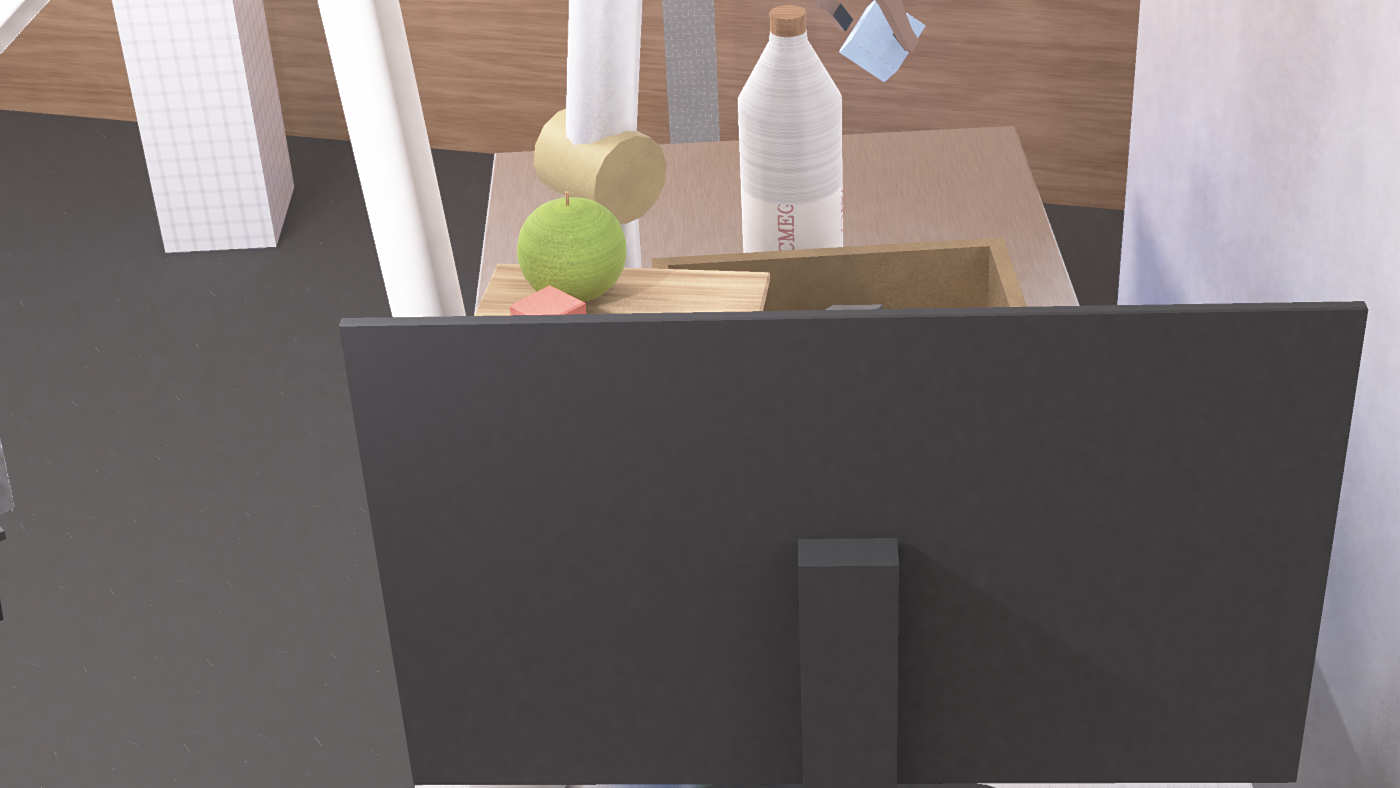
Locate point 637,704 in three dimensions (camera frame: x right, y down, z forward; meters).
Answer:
(-0.037, 0.184, 1.222)

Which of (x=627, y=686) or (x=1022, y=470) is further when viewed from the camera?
(x=627, y=686)

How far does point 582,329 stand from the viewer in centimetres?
108.1

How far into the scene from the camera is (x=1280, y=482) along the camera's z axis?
1.11 m

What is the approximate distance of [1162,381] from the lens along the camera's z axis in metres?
1.08

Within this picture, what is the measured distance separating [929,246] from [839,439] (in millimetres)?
665

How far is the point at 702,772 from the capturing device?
124.9cm

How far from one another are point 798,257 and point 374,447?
68.4 cm

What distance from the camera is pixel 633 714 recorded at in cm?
122.6

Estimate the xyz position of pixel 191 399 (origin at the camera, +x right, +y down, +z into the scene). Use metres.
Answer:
(-0.867, 0.009, 3.516)

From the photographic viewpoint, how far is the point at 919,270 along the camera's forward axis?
1755 millimetres

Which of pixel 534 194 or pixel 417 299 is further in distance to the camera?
pixel 534 194

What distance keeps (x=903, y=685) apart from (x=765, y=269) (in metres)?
0.61

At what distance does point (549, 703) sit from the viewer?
122.4 cm

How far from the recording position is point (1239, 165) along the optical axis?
1.79 m

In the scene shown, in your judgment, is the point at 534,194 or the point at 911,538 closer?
the point at 911,538

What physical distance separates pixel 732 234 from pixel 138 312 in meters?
2.04
